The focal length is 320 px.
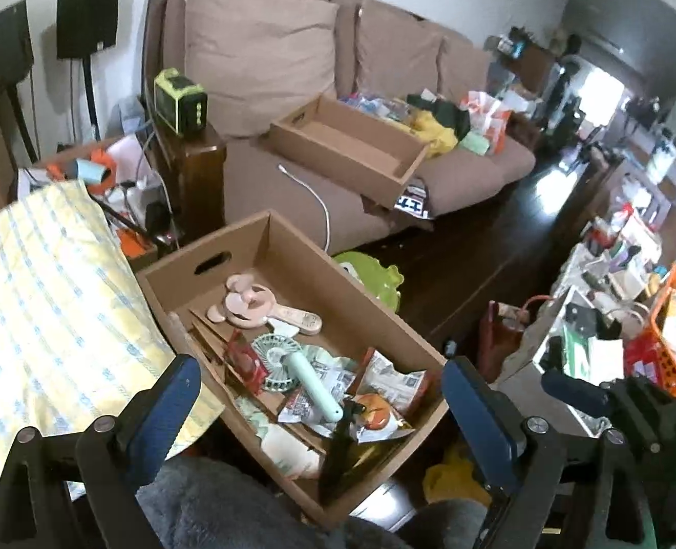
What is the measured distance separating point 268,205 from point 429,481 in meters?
0.780

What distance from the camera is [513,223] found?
1.707 meters

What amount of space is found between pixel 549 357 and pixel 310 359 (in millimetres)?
385

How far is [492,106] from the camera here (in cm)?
106.5

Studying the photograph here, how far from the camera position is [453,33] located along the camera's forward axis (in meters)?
1.319

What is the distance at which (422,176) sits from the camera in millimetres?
886

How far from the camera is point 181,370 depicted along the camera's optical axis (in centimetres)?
9.1

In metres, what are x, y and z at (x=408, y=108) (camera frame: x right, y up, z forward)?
(0.237, 0.536, 0.908)

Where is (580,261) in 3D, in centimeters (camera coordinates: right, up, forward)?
(85.1, 4.2, 86.5)

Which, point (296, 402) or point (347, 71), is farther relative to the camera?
point (347, 71)

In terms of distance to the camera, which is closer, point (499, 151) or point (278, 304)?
point (278, 304)

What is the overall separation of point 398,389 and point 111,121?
1195mm

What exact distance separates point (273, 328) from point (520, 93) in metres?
2.499

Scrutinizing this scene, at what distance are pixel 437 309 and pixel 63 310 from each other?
109.1 cm

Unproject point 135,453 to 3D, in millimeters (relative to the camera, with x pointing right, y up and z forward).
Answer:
(-51, -46, 58)

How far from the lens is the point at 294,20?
733 mm

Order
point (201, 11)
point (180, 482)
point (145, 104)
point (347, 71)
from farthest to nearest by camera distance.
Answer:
point (347, 71), point (145, 104), point (201, 11), point (180, 482)

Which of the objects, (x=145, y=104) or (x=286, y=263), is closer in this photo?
(x=286, y=263)

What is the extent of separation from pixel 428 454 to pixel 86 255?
882 mm

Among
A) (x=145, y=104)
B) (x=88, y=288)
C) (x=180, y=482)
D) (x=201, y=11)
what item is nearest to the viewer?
(x=180, y=482)

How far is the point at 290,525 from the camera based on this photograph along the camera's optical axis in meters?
0.157

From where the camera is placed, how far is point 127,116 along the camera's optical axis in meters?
0.670

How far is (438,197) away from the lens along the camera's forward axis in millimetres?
895
